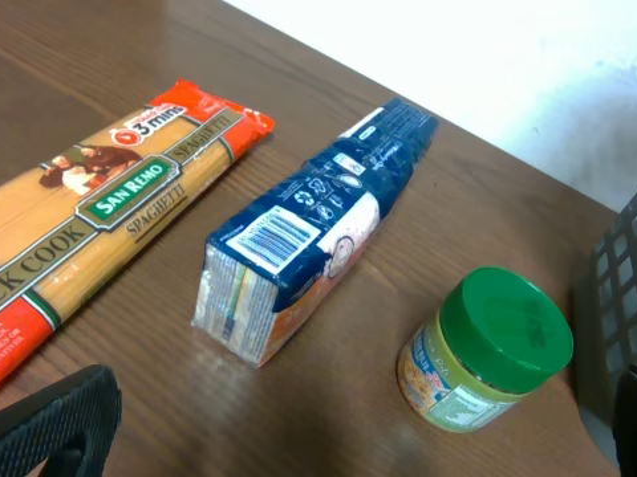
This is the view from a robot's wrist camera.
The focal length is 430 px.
[request] How far off is the point at (380,342) from whoever took this picture? Give it in centimeters.
[reply] About 29.2cm.
[request] How much more depth does the point at (335,337) have than the point at (19,447)? Give it in centimeters.
[reply] The point at (335,337) is farther by 21.8cm.
[request] The point at (112,274) or the point at (343,94), farther from camera?
[reply] I think the point at (343,94).
[request] How much distance separates the camera from the point at (194,341)? Give it in centimeters.
[reply] About 25.1cm.
[request] Can you tell how far the point at (51,166) is from the camera? Give it in centimeters.
[reply] It's roughly 27.2cm from the lens.
